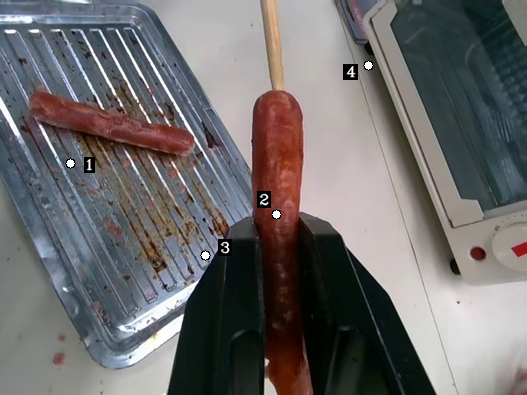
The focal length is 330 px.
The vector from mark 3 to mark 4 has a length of 328 mm.
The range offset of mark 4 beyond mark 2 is 315 mm.
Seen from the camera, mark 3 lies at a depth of 209 mm.
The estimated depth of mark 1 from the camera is 186 mm.
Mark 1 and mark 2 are 153 mm apart.
